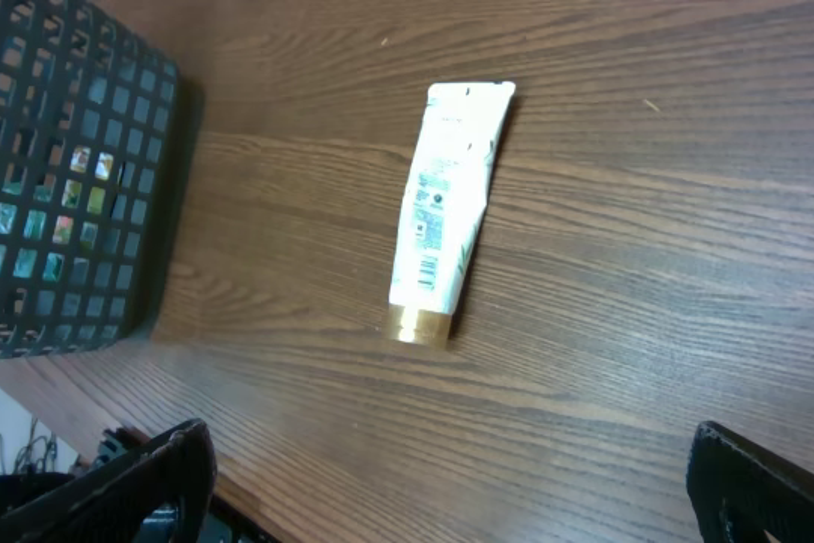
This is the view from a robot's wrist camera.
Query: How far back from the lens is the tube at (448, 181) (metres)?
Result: 0.372 m
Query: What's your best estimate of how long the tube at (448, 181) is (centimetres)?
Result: 20.8 cm
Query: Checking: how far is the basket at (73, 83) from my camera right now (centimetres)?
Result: 46.9 cm
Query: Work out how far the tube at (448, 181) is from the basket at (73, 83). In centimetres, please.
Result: 39.4 cm
